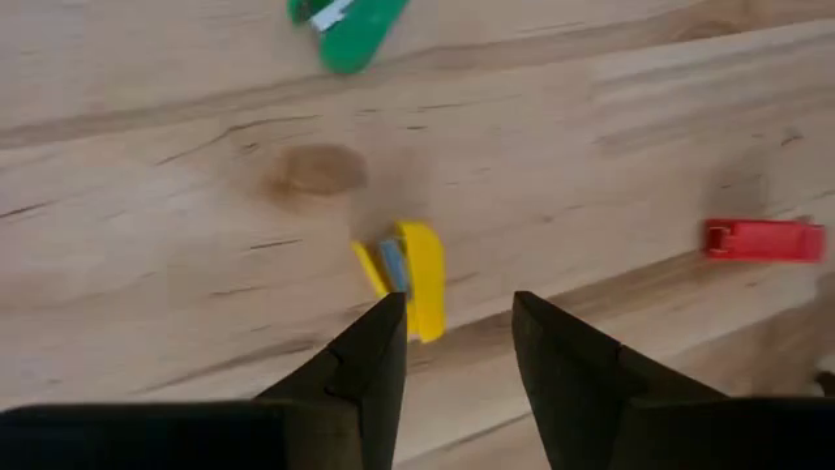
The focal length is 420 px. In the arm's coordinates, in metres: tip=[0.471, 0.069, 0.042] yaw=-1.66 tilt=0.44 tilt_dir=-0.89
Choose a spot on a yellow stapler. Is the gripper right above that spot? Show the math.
Yellow stapler: pixel (407, 277)
Where the gripper would land: (426, 285)
Error right in the image ≈ -0.006 m
Error up in the image ≈ 0.003 m
Image right, in the arm's axes = (cos(yaw), sin(yaw)) = (cos(-1.66), sin(-1.66)) = (-0.089, -0.996)
Image up, in the arm's axes = (-sin(yaw), cos(yaw)) = (0.996, -0.089)
Move = error right × image right + error up × image up = -0.006 × (-0.089, -0.996) + 0.003 × (0.996, -0.089) = (0.004, 0.006) m
Target = tip + move = (0.471, 0.069) + (0.004, 0.006) = (0.475, 0.075) m
Length of the move = √(0.004² + 0.006²) = 0.007 m
Lined up (within 0.02 m)? 0.007 < 0.02, so yes
